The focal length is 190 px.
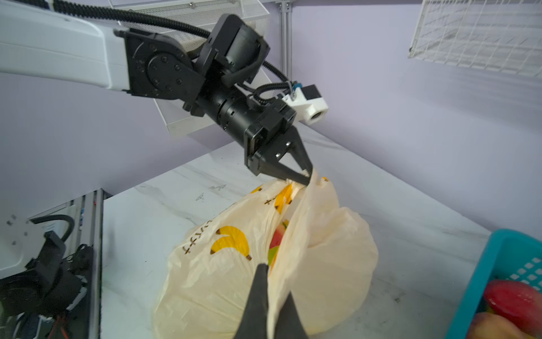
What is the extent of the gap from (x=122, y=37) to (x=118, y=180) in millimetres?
583

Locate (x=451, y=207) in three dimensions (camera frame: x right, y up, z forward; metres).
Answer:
(0.442, -0.097, 0.455)

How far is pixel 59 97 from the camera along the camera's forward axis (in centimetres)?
45.6

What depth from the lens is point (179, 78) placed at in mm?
213

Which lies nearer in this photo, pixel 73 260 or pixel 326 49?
pixel 73 260

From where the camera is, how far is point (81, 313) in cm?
34.5

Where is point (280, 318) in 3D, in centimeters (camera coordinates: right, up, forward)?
(0.4, -4.7, 6.1)

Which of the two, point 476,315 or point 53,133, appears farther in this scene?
point 53,133

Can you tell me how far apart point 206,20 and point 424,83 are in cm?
55.2

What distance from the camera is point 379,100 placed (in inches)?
19.77

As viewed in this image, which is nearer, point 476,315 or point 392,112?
point 476,315

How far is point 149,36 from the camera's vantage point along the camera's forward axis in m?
0.189

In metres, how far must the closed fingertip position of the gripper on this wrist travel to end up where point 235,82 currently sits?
0.211

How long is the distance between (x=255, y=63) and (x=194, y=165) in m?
0.480

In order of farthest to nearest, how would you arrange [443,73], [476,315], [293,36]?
[293,36], [443,73], [476,315]

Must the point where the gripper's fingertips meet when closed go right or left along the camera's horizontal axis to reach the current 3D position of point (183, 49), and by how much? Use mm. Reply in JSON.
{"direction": "left", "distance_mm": 94}

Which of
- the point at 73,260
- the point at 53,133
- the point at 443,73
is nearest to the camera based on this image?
the point at 443,73

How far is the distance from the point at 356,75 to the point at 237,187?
44.6cm

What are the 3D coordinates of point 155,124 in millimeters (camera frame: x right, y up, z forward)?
(-351, 116, 597)

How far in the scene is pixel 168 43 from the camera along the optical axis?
7.76 inches

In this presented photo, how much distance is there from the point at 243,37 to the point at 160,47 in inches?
3.56

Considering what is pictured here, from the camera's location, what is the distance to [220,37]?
8.66 inches

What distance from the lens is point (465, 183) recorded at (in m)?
0.415

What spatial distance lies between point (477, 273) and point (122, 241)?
657 mm

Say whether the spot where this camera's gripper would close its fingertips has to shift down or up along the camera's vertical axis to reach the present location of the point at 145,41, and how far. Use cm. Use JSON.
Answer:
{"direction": "up", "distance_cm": 16.3}

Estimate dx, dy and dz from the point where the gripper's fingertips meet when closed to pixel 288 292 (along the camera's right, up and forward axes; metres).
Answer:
(0.009, 0.005, -0.022)

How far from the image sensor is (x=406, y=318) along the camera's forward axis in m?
0.304
